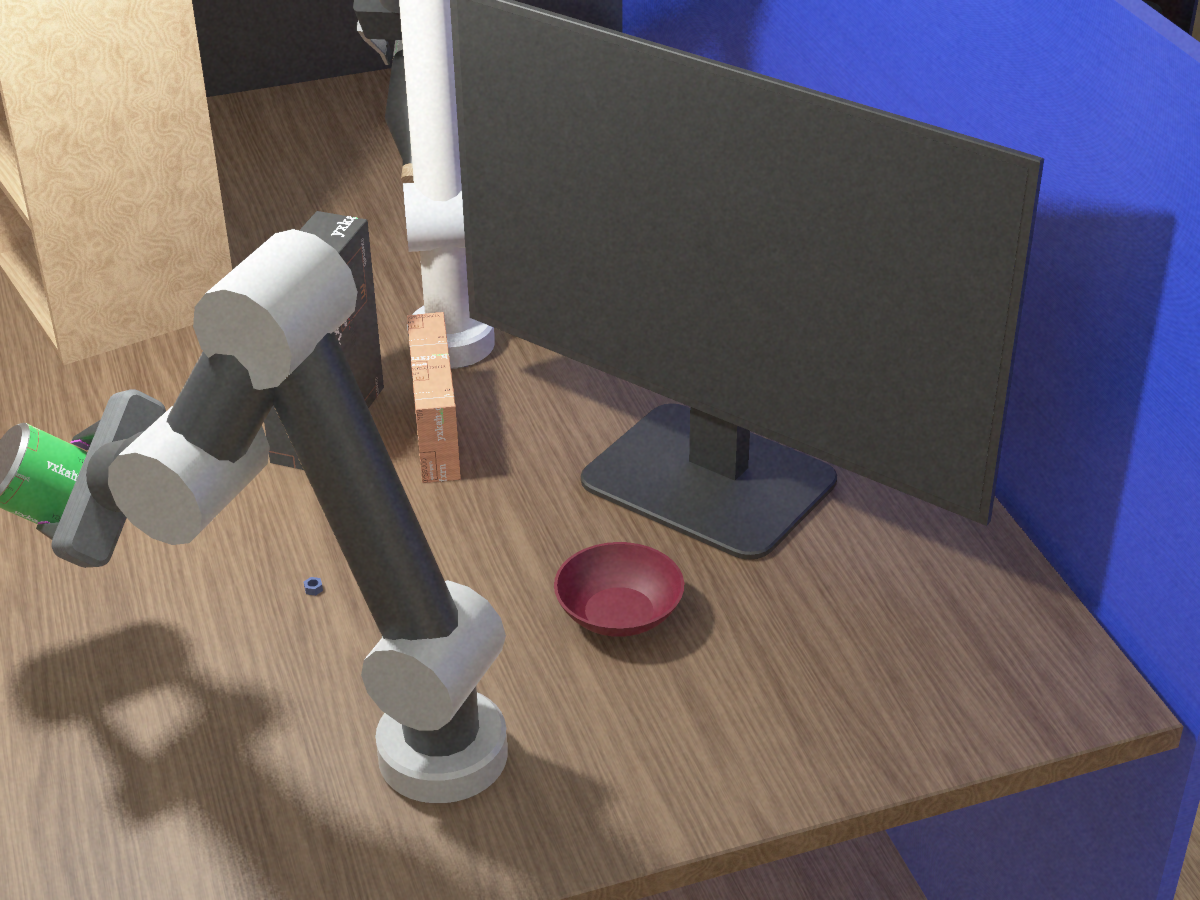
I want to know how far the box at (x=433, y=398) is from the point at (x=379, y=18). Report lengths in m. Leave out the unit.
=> 0.53
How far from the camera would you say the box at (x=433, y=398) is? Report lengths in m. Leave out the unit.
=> 1.87
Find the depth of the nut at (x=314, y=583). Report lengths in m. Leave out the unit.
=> 1.78
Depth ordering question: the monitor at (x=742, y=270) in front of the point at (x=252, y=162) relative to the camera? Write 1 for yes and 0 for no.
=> 1
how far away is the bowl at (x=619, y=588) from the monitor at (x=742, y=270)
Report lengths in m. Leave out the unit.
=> 0.32
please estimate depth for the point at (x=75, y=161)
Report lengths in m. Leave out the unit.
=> 1.96
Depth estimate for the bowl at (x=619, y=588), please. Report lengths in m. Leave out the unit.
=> 1.77
